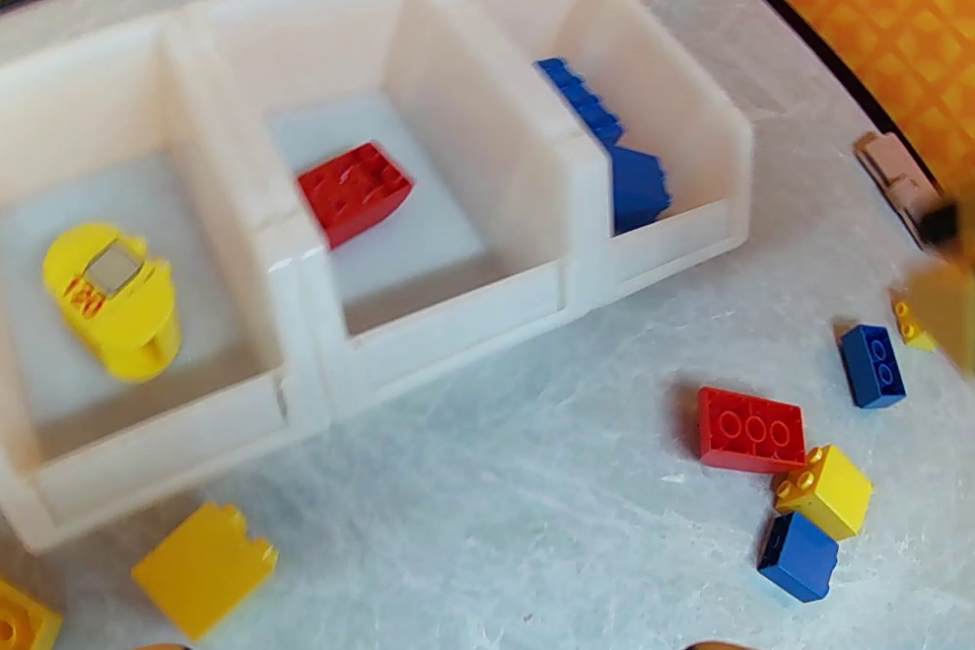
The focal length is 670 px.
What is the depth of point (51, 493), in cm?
18.8
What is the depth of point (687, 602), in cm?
26.1
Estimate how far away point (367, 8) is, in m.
0.285
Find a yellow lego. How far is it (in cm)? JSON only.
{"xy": [203, 568], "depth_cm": 19.9}
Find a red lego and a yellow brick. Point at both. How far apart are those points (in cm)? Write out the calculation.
Red lego: at (361, 186), depth ~ 28.7 cm
Yellow brick: at (830, 491), depth ~ 26.5 cm
Gap across the image ~ 26.3 cm
Depth gap = 28.7 - 26.5 = 2.2 cm
Straight-line distance = sqrt(gap across the image**2 + depth gap**2) = sqrt(26.3**2 + 2.2**2) = 26.4 cm
